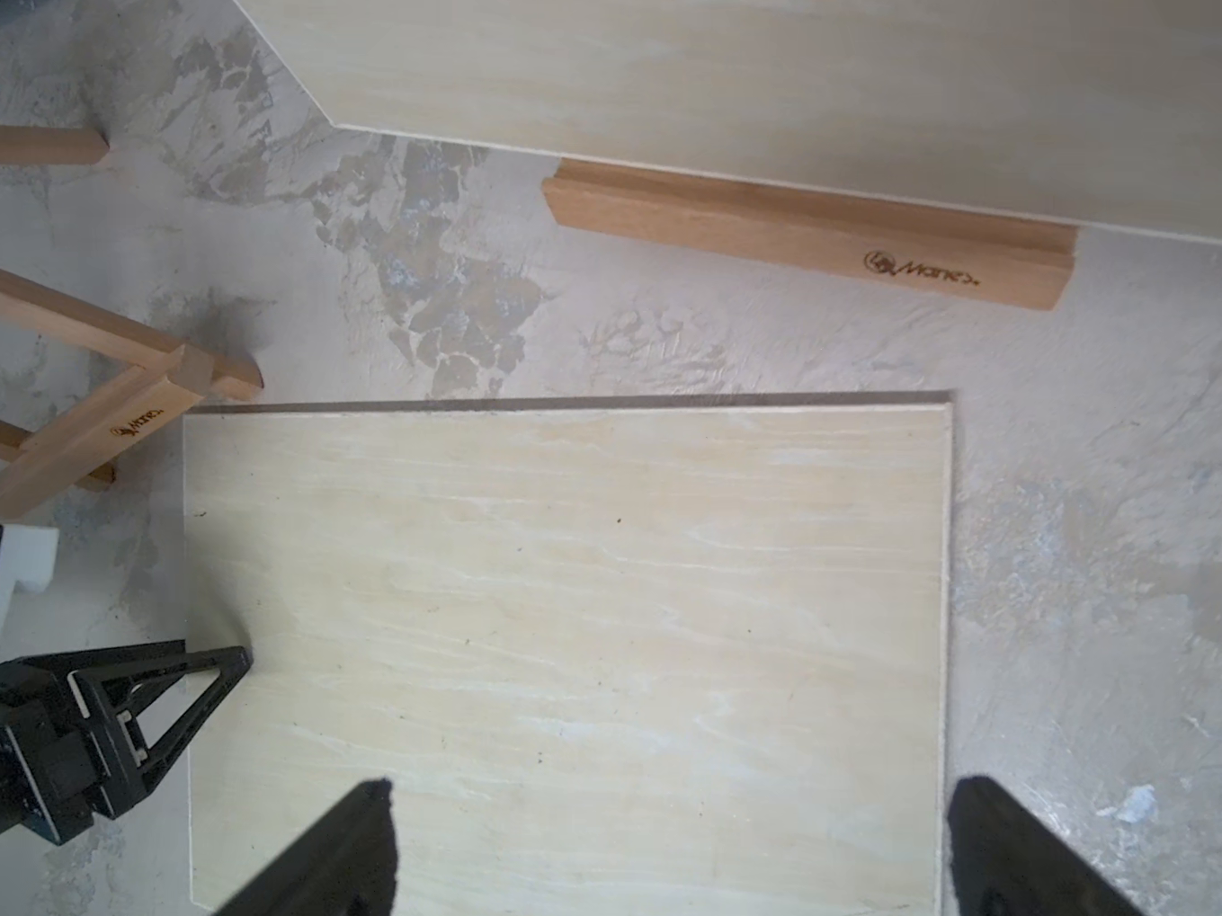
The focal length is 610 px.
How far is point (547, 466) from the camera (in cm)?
31.2
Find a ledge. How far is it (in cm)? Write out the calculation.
Location: (810, 235)
Opposite edges: (546, 200), (1073, 270)
Apparent size = sqrt((1073 - 546)**2 + (270 - 200)**2) = 532 px
Actual size ~ 19.0 cm
Depth = focal length * actual size / apparent size = 610 * 19.0 / 532 = 21.8 cm
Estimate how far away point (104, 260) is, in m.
0.425
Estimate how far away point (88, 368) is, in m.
0.434
